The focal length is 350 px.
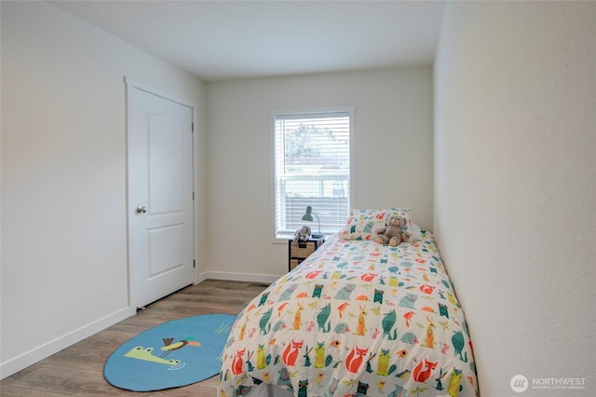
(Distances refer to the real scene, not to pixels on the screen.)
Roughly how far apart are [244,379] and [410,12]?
2658mm

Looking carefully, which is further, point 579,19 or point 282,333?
point 282,333

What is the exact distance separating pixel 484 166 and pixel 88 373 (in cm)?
253

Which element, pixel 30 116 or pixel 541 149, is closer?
pixel 541 149

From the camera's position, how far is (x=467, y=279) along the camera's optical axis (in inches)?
59.9

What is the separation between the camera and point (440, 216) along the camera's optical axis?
9.53 ft

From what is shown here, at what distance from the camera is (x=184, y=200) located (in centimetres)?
404

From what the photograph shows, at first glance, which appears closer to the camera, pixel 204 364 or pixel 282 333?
pixel 282 333

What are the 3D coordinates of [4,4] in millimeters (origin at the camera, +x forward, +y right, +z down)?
(2184, -1834, -1212)

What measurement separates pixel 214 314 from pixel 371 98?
110 inches

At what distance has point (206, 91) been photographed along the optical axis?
442 cm

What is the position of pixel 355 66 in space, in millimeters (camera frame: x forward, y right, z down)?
(3783, 619, -1425)

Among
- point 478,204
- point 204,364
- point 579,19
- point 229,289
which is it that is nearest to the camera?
point 579,19

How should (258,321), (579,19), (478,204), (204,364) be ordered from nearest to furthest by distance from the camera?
(579,19)
(478,204)
(258,321)
(204,364)

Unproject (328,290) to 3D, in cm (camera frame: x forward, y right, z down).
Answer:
(161, 14, 42)

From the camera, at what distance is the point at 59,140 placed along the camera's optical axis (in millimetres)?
2529

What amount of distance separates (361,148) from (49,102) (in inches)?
114

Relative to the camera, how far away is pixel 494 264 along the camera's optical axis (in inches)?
40.8

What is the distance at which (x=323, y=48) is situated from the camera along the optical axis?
3.29m

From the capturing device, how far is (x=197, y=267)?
4.28 metres

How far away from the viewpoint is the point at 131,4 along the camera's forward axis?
249cm

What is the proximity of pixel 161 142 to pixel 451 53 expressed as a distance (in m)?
2.80

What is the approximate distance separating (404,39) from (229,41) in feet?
5.10
